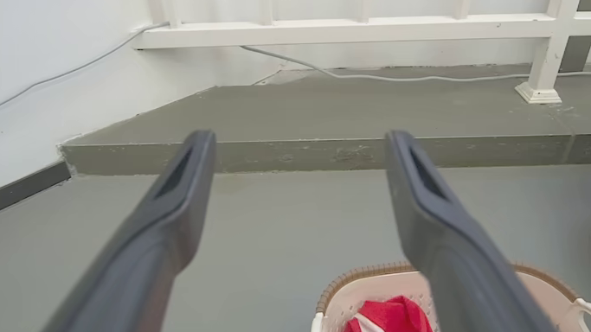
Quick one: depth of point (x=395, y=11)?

Approximately 1.023 m.

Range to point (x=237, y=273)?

Maybe 0.667 m.

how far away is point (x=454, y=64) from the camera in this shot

About 1.092 m.

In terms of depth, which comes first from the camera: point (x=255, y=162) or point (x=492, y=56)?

That's point (x=255, y=162).

